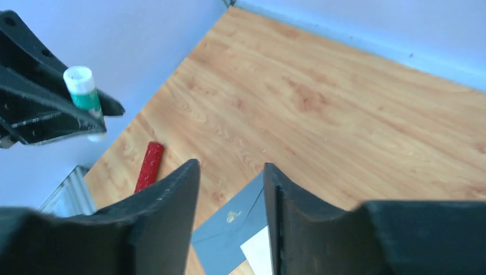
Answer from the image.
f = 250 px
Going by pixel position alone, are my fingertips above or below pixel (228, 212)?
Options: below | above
above
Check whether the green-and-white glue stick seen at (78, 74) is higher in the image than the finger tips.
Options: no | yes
yes
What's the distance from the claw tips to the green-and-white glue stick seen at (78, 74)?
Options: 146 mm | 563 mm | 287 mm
146 mm
